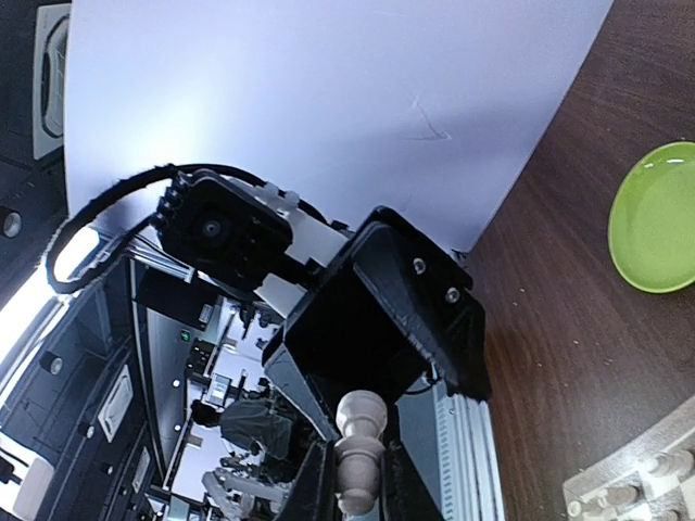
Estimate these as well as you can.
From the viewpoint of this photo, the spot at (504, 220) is 58.7 cm away.
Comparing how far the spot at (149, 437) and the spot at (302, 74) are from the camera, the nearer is the spot at (302, 74).
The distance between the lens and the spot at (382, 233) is 14.6 cm.
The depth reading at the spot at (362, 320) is 16.7 cm.
